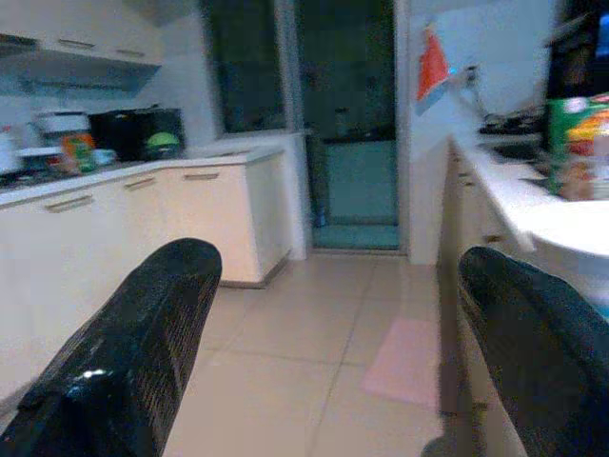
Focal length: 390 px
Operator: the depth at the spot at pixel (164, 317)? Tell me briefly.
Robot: Depth: 0.070 m.
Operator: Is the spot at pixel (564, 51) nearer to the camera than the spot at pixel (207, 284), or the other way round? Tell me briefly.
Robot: The spot at pixel (207, 284) is the nearer one.
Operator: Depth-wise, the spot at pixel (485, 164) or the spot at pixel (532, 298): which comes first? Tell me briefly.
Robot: The spot at pixel (532, 298) is closest.
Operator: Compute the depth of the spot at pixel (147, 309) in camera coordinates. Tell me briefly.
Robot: I'd estimate 0.068 m.
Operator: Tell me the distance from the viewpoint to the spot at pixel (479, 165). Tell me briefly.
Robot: About 0.997 m from the camera.
